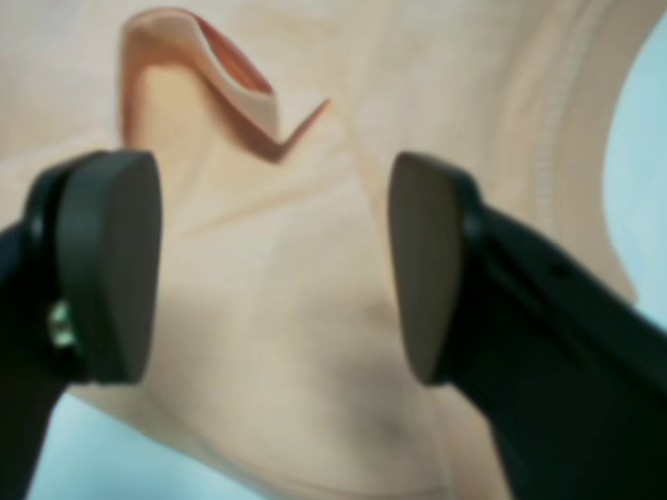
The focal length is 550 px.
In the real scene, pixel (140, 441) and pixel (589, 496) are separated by 7.1 inches, point to point.
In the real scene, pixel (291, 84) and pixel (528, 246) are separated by 7.0 inches, point to point.
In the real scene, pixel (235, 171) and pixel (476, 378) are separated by 6.3 inches, point to point.
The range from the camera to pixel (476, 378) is 3.6 inches.
